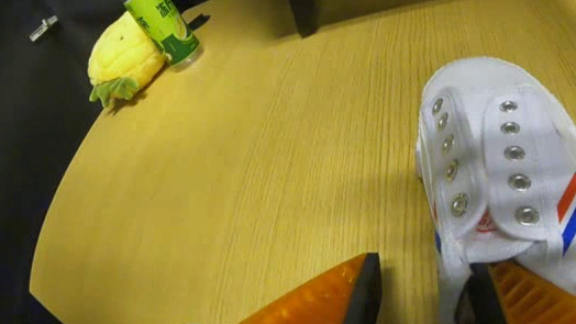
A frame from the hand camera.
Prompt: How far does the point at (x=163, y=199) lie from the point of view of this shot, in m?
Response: 0.333m

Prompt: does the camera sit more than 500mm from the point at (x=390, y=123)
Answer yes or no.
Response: no

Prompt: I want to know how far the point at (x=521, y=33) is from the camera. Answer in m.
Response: 0.230m

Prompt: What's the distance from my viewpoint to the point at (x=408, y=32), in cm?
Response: 30.0cm

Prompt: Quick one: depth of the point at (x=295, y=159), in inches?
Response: 10.8in

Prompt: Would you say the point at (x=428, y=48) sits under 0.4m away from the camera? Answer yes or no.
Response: yes

